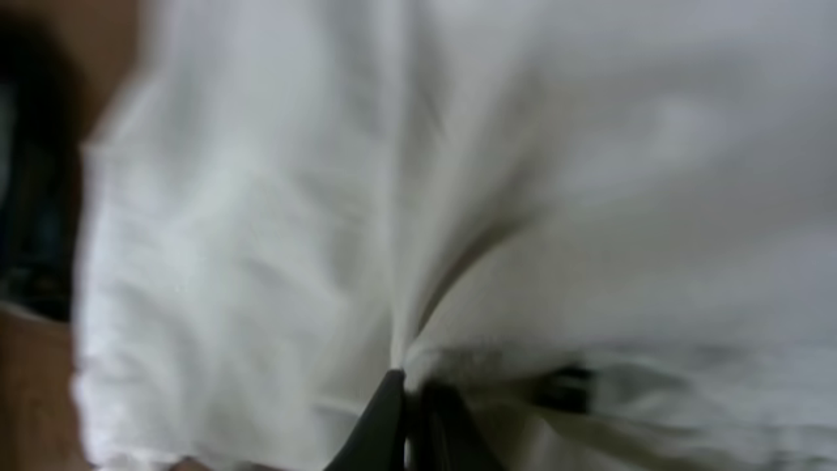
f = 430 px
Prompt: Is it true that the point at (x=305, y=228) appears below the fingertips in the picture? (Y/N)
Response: N

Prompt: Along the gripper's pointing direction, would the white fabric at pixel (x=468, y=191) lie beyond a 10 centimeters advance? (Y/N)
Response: N

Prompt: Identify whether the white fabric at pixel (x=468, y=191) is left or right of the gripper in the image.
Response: right

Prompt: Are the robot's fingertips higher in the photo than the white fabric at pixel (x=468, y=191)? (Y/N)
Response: N

